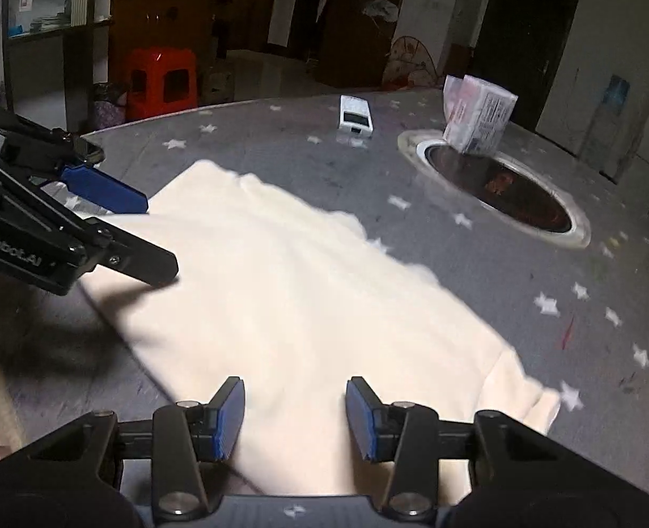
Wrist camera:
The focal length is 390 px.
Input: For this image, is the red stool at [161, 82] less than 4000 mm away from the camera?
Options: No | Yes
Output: Yes
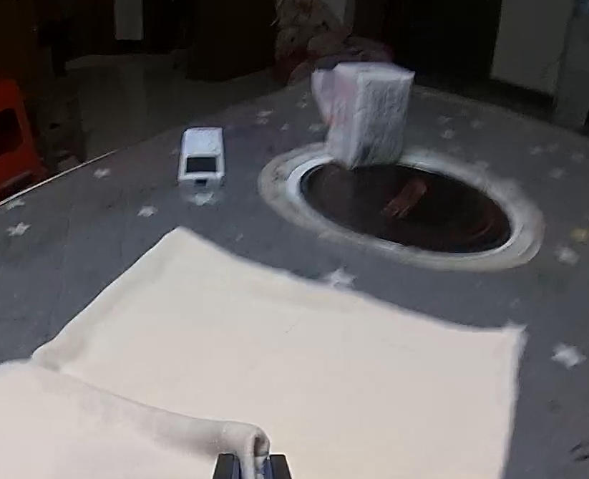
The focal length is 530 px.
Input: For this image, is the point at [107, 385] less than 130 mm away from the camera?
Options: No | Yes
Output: No
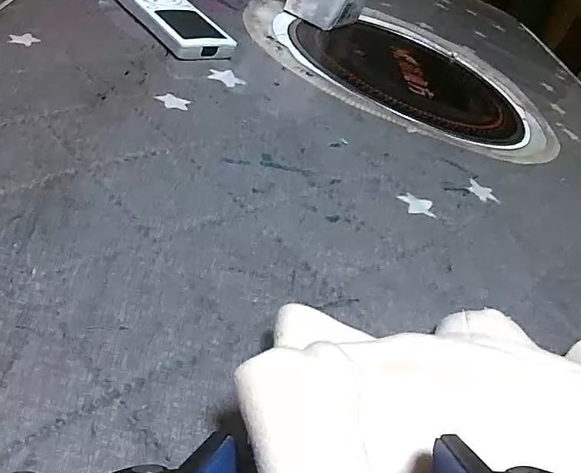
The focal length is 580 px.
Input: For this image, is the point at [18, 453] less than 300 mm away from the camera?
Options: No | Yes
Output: Yes
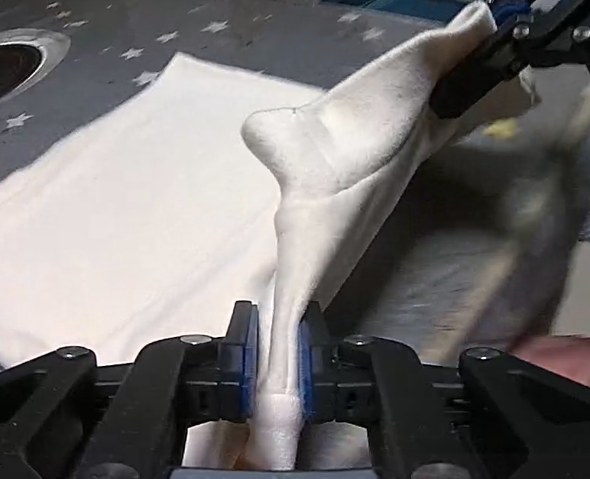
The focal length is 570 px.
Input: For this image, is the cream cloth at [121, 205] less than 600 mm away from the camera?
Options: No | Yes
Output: Yes
